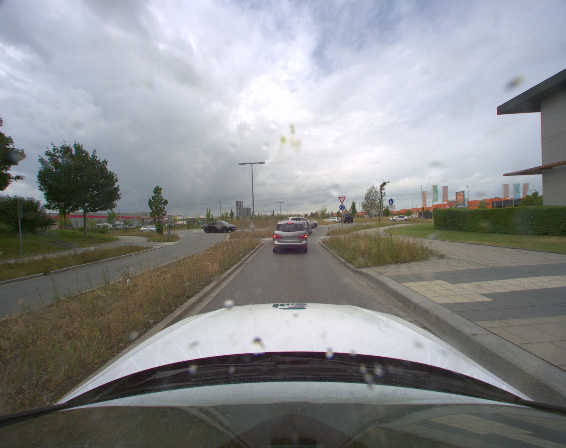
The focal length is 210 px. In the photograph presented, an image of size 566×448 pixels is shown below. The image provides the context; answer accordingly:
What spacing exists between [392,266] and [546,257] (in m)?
4.02

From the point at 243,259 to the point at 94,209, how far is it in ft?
61.4

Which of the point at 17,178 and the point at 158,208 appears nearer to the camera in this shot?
the point at 17,178

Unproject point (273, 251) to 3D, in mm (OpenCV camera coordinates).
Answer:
(-649, 1382, 10395)

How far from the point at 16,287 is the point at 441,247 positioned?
14430 millimetres

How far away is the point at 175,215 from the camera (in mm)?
75871

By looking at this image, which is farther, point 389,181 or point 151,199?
point 389,181

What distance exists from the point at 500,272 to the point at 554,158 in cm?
1692

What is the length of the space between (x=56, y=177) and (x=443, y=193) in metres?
74.4

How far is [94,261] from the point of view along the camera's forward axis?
1011cm

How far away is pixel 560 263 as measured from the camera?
5025 mm

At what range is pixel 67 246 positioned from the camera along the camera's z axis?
15.4m

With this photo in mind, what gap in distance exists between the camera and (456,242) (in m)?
9.76

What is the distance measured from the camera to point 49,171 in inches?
691

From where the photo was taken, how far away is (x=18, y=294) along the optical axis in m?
5.41

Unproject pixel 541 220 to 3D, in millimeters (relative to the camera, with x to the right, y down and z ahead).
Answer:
(11721, -89, 9759)

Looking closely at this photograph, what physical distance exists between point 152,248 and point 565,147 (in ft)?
90.7

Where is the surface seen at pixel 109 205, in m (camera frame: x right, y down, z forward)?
(-15.95, -1.57, 19.07)

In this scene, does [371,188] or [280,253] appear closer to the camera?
[280,253]

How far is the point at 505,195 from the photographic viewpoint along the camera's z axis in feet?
200

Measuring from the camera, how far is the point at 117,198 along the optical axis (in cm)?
2027

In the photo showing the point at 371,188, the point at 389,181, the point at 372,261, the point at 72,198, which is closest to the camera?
the point at 372,261

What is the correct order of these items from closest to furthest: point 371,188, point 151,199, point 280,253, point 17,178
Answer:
point 280,253 → point 17,178 → point 151,199 → point 371,188
